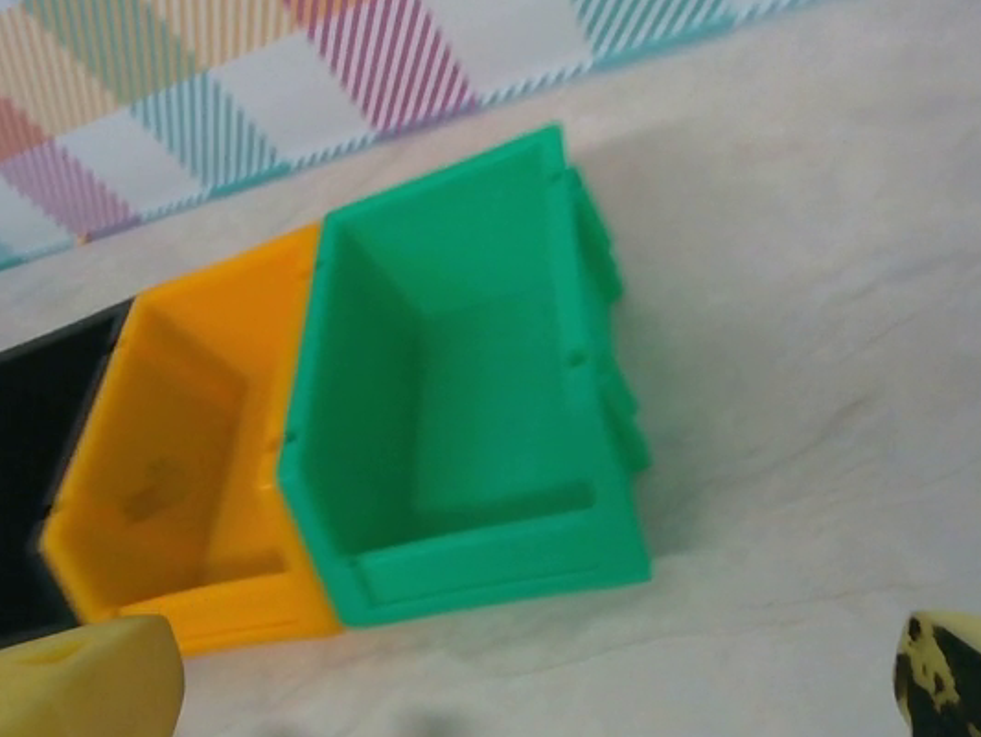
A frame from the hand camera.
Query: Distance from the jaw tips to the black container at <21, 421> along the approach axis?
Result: 28.4 cm.
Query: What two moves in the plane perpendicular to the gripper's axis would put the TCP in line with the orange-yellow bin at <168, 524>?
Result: 17.3 cm to the left, 14.1 cm down.
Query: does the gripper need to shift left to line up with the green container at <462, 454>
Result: Yes.
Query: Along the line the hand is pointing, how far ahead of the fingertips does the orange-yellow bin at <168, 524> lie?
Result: 20.9 cm.
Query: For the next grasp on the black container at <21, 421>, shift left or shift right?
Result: Left.
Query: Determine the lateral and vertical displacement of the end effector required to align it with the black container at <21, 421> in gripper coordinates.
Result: 28.8 cm to the left, 12.8 cm down.
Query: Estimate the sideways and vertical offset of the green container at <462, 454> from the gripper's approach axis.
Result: 3.1 cm to the left, 10.3 cm down.
